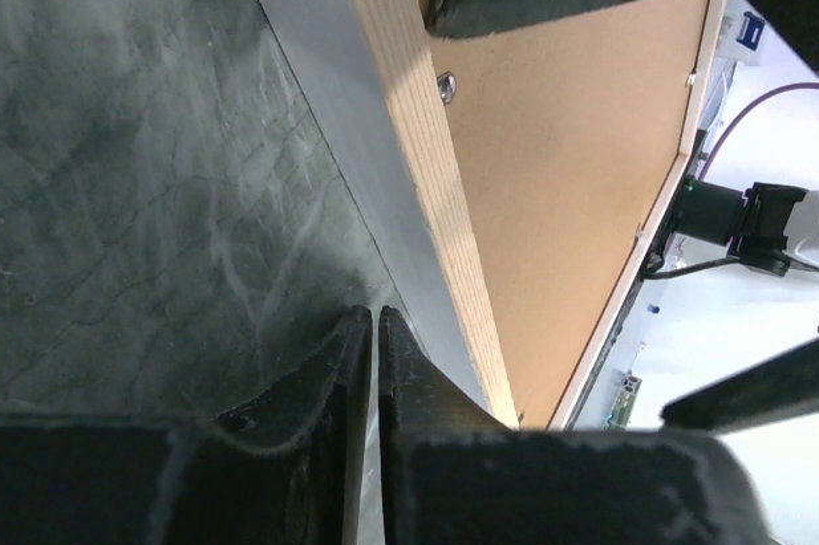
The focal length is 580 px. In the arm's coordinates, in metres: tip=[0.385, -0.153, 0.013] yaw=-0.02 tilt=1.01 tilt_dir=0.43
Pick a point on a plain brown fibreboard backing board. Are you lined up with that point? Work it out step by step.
Plain brown fibreboard backing board: pixel (564, 113)
Spot straight below the gripper: (366, 313)
Offset right in the image ≈ 0.123 m
Offset up in the image ≈ 0.025 m
Image right, in the arm's axes = (cos(yaw), sin(yaw)) = (cos(-0.02), sin(-0.02)) = (1.000, -0.020)
Image up, in the arm's axes = (-sin(yaw), cos(yaw)) = (0.020, 1.000)
Move = offset right × image right + offset up × image up = 0.123 × (1.000, -0.020) + 0.025 × (0.020, 1.000) = (0.123, 0.023) m
New position = tip + move = (0.385, -0.153) + (0.123, 0.023) = (0.508, -0.130) m
Distance to move = √(0.123² + 0.023²) = 0.125 m
Lined up (within 0.02 m)? 0.125 ≥ 0.02, so no
